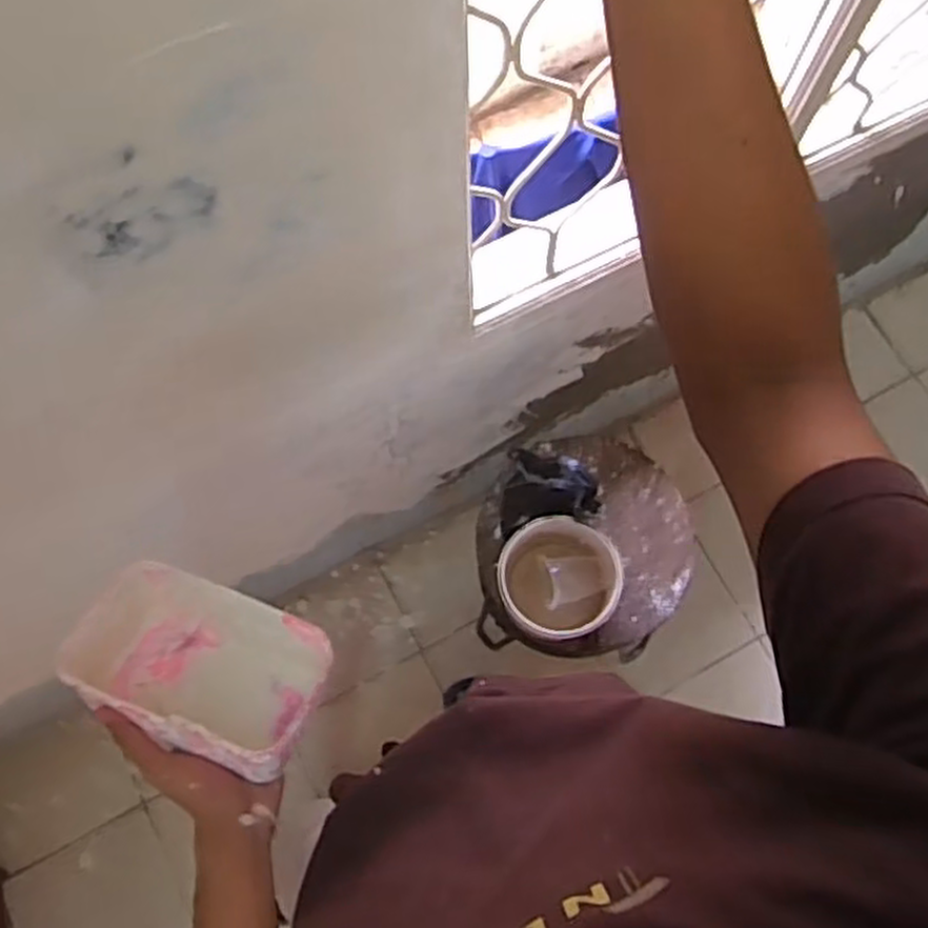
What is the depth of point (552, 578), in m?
1.05
